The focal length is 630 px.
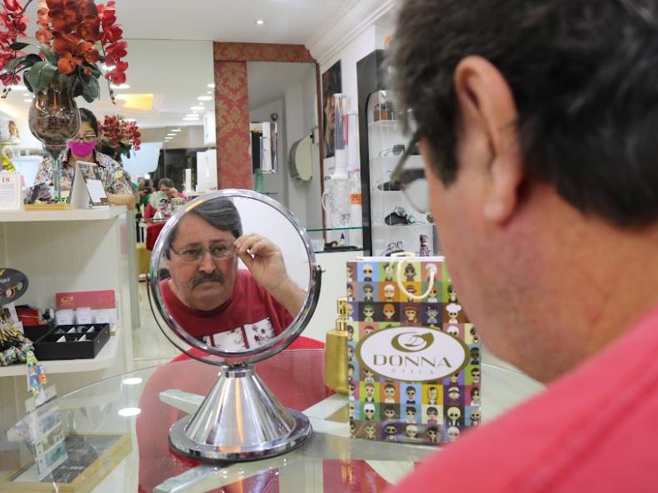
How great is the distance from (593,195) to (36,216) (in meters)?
1.46

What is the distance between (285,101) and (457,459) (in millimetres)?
5396

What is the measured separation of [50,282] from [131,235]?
6.03 feet

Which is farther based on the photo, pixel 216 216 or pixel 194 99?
pixel 194 99

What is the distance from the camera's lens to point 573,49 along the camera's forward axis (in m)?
0.33

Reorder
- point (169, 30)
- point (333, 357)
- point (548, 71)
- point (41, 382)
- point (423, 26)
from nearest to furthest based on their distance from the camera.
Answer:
1. point (548, 71)
2. point (423, 26)
3. point (333, 357)
4. point (41, 382)
5. point (169, 30)

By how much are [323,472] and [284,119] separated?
479cm

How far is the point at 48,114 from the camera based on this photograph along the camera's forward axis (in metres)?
1.72

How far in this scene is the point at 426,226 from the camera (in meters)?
3.95

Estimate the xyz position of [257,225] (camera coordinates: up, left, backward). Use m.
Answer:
(0.03, 0.11, -0.97)

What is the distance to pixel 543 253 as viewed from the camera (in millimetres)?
369

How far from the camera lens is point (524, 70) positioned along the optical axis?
34 centimetres

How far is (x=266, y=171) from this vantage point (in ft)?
17.8

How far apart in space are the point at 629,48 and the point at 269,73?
5349 mm

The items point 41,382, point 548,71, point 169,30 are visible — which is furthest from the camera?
point 169,30

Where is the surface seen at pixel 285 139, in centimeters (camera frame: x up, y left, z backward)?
(93, 37, -545)

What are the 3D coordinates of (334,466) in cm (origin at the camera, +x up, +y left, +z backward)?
(-32, -1, -93)

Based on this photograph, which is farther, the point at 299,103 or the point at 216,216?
the point at 299,103

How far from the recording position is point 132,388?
1.36 meters

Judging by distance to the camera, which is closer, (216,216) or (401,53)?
(401,53)

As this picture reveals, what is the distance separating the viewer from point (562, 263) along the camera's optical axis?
0.36 metres

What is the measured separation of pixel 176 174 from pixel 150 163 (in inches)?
8.6

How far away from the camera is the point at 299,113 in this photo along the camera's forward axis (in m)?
5.44
